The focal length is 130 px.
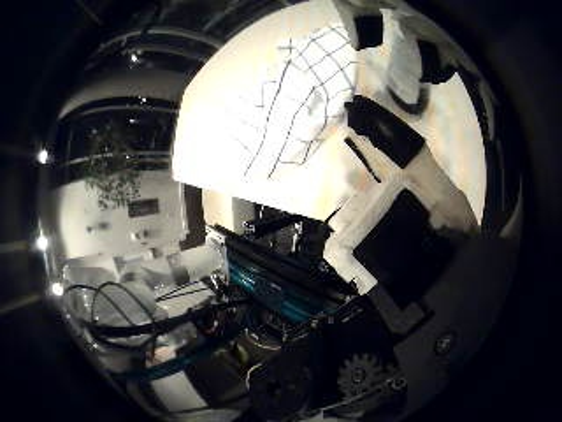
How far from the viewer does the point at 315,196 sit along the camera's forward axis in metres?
0.274

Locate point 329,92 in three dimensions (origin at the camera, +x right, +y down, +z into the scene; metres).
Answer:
(0.101, -0.223, 0.202)

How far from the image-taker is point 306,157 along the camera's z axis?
0.269 meters

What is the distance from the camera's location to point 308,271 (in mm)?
269

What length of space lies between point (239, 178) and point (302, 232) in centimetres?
43.3

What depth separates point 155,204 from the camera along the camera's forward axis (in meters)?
2.293

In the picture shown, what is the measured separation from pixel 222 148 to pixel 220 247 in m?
0.352

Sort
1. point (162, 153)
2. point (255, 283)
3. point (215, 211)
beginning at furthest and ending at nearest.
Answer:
1. point (162, 153)
2. point (215, 211)
3. point (255, 283)

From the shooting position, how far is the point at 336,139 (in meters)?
0.233

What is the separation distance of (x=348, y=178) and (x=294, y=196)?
0.123 meters

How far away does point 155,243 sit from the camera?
2.371m

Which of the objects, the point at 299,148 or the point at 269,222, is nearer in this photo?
the point at 299,148

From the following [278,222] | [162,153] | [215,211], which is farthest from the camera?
[162,153]

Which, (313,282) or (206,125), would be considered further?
(206,125)

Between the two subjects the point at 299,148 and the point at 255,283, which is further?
the point at 255,283

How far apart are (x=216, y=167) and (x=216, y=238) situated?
0.895ft

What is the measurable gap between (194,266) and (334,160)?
1.473ft

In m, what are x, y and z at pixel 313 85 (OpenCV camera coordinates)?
(0.061, -0.205, 0.173)

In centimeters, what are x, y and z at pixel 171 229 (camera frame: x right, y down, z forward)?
(-252.2, 54.1, 266.7)

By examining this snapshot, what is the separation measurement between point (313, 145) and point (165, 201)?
3.395 m

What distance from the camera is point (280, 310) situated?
0.981ft

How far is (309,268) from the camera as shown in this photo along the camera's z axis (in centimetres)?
27.9

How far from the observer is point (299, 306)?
0.264 meters
